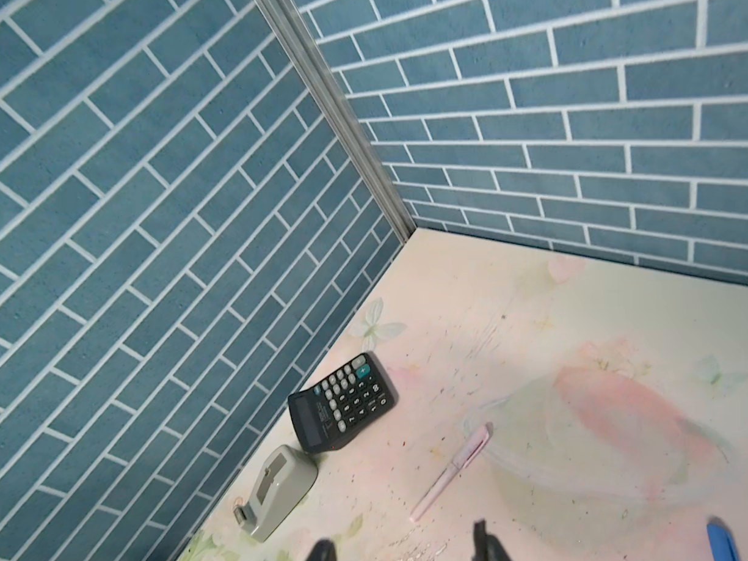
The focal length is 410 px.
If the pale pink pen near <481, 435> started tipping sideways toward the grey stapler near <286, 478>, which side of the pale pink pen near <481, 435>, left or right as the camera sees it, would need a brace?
Left

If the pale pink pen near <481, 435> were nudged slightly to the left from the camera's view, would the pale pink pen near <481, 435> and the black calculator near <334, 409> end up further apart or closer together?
Closer together

